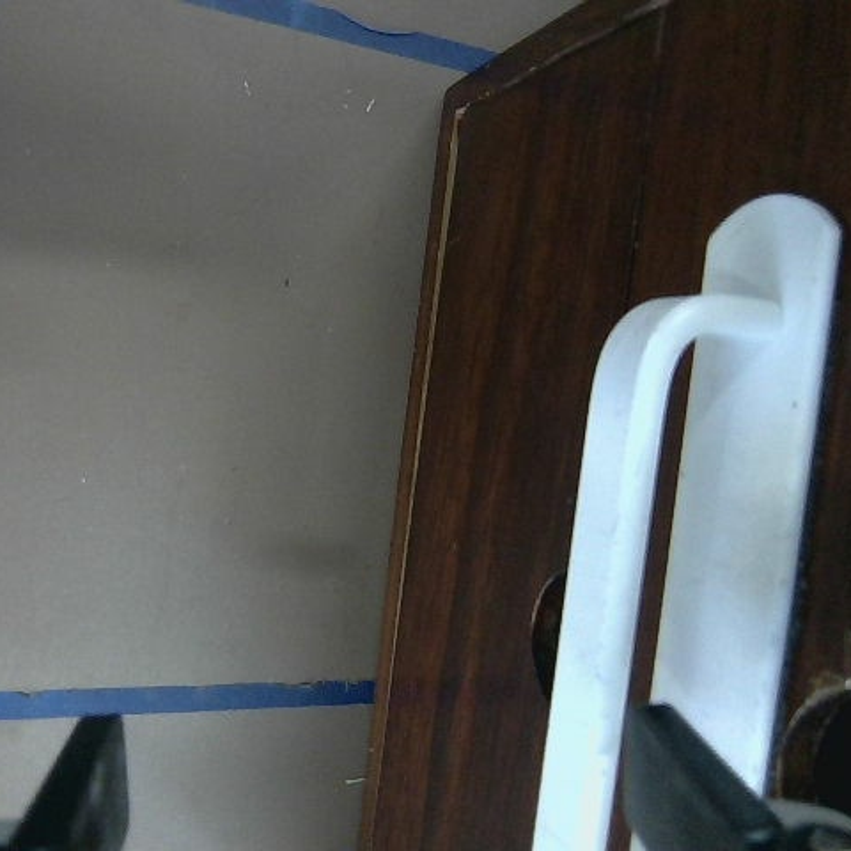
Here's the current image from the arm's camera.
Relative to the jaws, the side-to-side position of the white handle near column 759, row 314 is 2.8 in to the right.
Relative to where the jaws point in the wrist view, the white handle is 3.2 in up.
